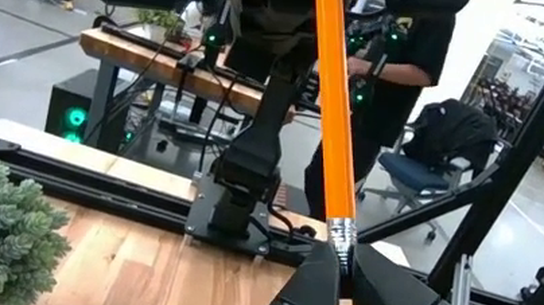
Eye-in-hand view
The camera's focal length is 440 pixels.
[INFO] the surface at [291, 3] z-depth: 0.24 metres
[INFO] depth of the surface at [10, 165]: 0.63 metres
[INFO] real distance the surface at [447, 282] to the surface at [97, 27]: 1.57 metres
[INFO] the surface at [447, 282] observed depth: 0.67 metres
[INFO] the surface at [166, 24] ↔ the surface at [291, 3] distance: 1.70 metres
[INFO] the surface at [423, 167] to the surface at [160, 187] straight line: 2.74 metres
